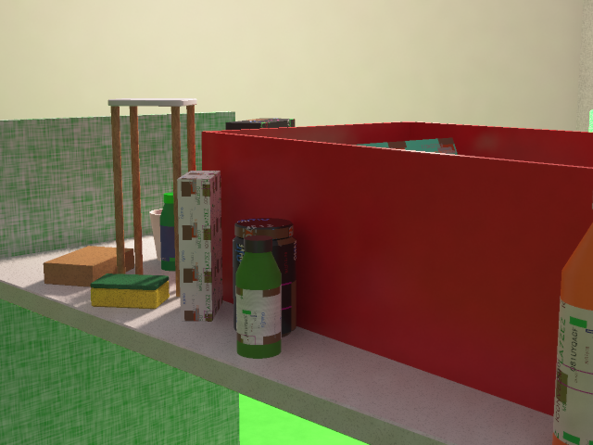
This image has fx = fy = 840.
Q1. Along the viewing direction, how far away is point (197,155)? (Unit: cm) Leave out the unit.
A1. 162.8

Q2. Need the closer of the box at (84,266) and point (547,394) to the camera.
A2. point (547,394)

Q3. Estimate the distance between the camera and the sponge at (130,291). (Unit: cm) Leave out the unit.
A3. 107.1

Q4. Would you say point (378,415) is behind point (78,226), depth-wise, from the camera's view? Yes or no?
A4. no

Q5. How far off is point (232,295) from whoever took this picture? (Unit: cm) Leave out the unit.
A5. 109.5

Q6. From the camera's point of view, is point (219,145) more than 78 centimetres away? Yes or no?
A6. yes

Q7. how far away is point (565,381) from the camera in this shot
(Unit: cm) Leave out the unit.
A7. 63.6

